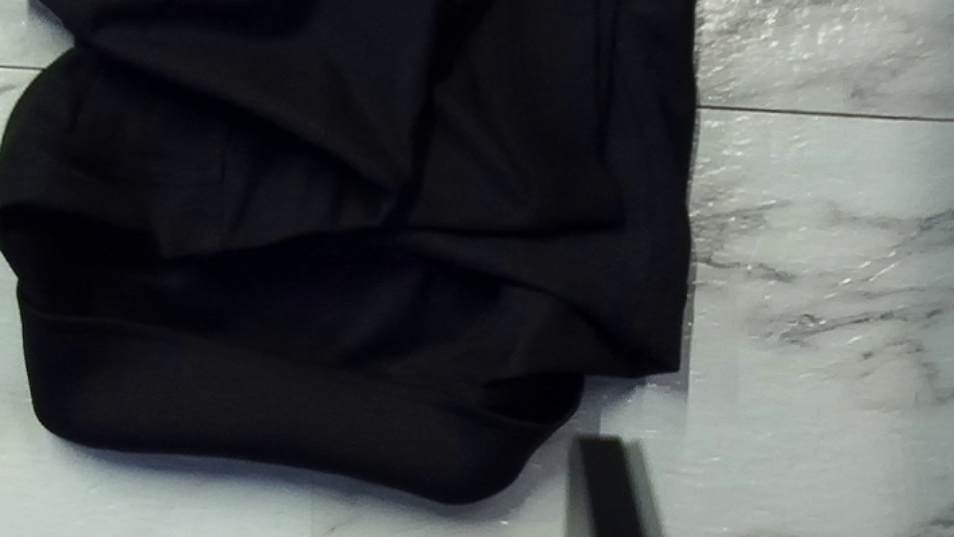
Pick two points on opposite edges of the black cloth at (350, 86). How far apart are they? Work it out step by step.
True size ≈ 22.8 cm
Edges: (73, 50), (692, 132)
Size in pixels = √((692 - 73)² + (132 - 50)²) = 624 px
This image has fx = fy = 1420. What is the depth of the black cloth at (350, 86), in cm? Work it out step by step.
Depth = focal length × true size / size in pixels = 1420 × 22.8 / 624 = 51.9 cm
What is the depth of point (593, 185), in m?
0.529
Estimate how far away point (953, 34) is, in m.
0.573
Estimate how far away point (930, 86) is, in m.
0.573
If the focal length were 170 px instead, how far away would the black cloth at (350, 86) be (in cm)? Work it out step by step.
Depth = focal length × true size / size in pixels = 170 × 22.8 / 624 = 6.2 cm
